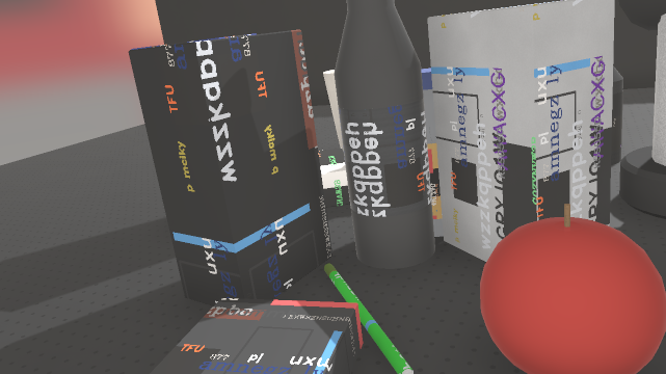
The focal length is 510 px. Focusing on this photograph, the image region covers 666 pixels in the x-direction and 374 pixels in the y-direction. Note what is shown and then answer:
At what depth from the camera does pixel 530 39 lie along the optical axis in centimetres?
27.2

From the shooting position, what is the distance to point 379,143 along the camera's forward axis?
0.34 meters

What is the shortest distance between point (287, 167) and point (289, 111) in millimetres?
38

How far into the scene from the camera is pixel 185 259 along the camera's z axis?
349 mm

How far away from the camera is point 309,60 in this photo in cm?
116.0

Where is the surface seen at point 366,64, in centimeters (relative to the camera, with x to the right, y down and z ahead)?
(2.1, -7.8, 32.6)

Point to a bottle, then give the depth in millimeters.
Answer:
(381, 110), 331 millimeters

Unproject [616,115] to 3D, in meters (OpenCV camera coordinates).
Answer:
(0.284, -0.071, 0.505)

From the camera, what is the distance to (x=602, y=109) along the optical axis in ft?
1.00

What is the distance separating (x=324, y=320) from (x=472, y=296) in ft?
0.34

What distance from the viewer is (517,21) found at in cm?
27.7

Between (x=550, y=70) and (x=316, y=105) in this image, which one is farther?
(x=316, y=105)

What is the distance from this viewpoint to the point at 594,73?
0.30 metres

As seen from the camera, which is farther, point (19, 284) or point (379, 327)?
point (19, 284)

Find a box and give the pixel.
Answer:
[522, 116]

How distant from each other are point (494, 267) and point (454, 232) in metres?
0.15

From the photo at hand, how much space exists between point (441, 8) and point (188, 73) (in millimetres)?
822

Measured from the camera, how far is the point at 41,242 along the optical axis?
1.701ft
